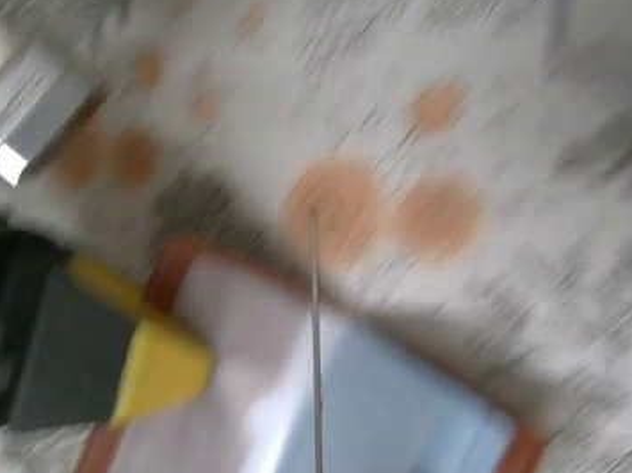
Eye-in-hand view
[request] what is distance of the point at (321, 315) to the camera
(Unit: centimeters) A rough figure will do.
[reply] 26 cm or so.
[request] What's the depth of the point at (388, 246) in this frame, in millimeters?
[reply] Somewhere near 249 mm.
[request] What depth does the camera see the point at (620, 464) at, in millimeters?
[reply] Its depth is about 204 mm.
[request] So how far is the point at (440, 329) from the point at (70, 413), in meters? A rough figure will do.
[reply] approx 0.13 m
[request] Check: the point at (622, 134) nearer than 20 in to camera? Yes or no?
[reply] yes
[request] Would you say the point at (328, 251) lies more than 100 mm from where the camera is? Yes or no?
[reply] yes
